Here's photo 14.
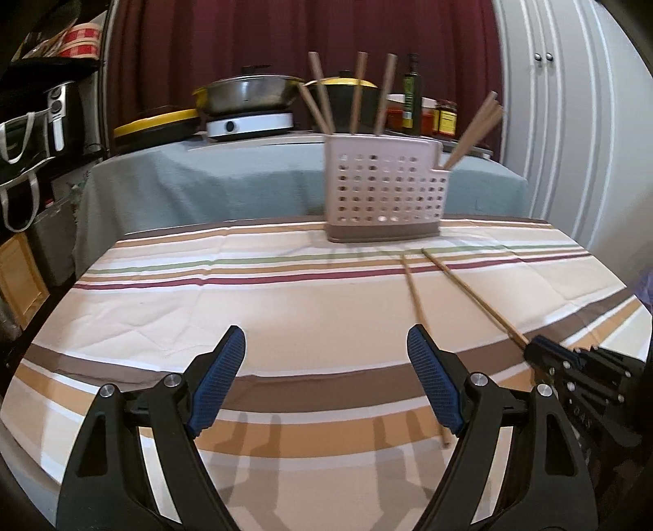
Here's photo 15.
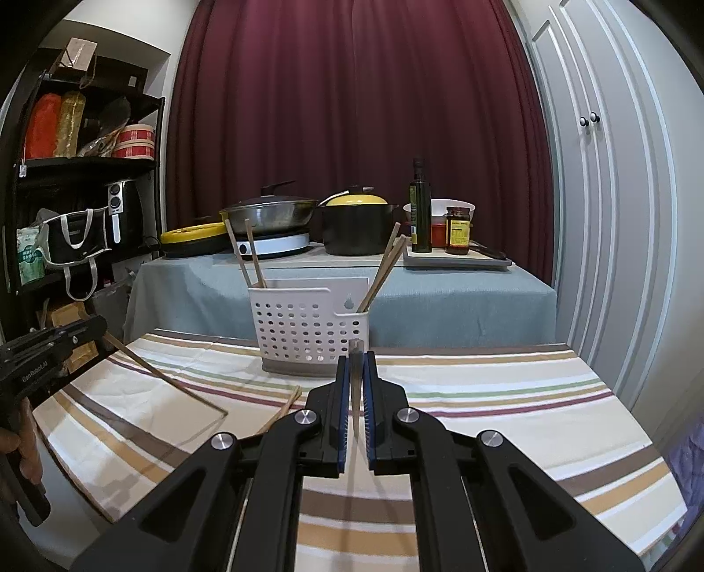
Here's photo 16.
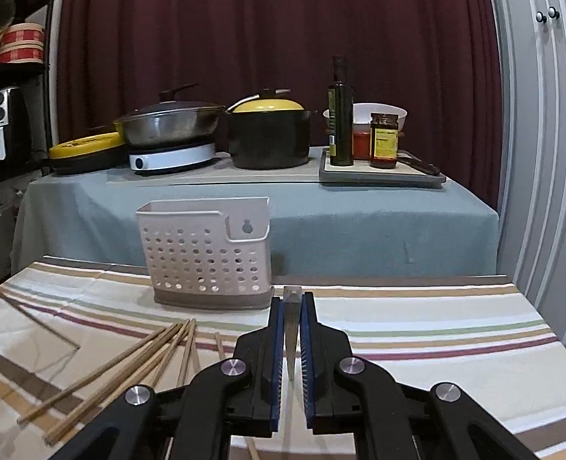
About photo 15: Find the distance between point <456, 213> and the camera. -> 651 millimeters
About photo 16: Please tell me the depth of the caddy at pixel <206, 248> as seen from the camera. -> 400 millimeters
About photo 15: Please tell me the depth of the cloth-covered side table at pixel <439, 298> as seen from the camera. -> 572 millimeters
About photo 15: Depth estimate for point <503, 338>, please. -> 566 millimeters
